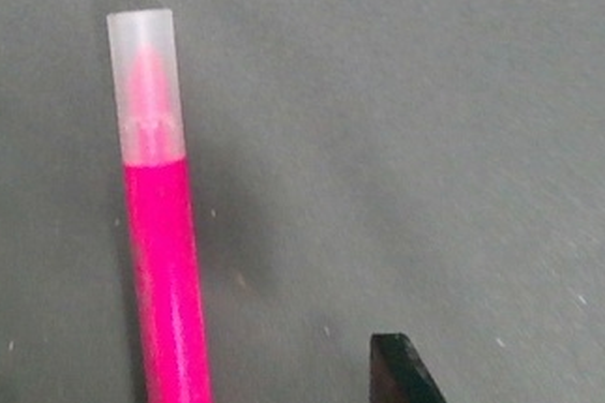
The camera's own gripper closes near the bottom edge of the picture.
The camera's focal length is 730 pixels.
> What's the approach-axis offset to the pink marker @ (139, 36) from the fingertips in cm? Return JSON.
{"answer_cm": 1.0}
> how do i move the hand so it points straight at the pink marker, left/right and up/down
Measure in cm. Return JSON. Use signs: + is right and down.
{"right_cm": -0.5, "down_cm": -7.8}
